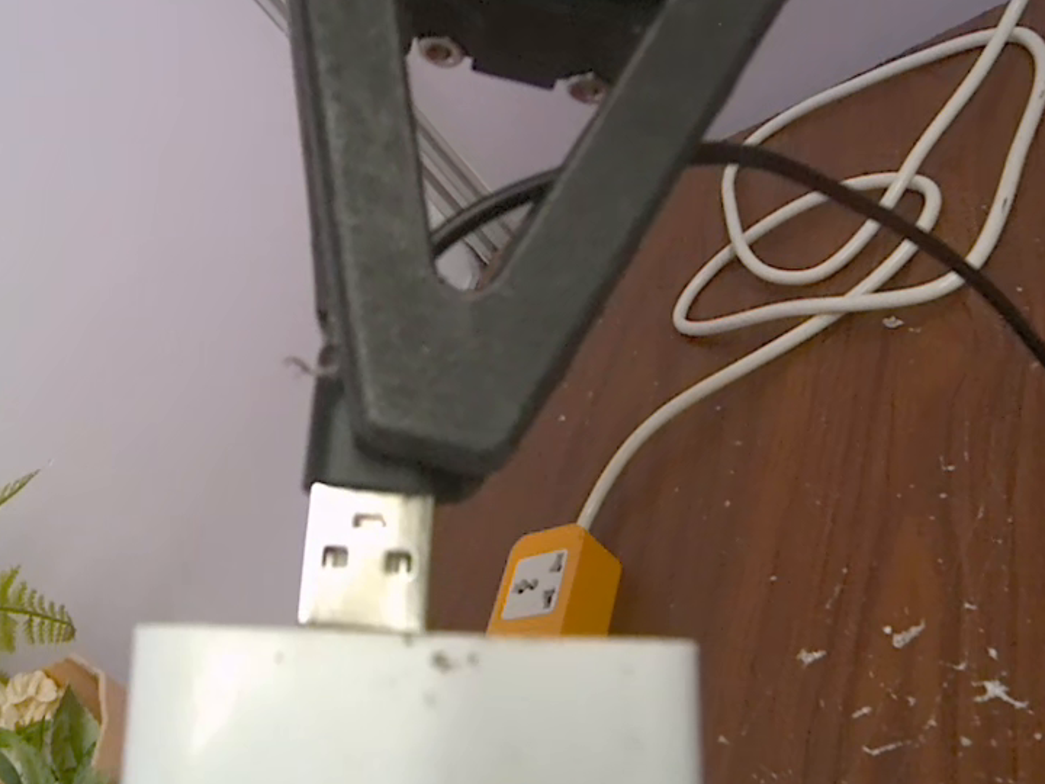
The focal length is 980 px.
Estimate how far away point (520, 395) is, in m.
0.089
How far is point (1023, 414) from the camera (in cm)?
37.8
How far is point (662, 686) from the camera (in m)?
0.079
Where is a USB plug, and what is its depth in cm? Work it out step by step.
Position in the image: (363, 558)
Edge pixels: (305, 553), (428, 565)
Size in the image = sqrt((428 - 305)^2 + (565 - 553)^2) = 124 px
Physical size: about 1.1 cm
Depth = focal length * physical size / size in the image = 980 * 1.1 / 124 = 8.7 cm
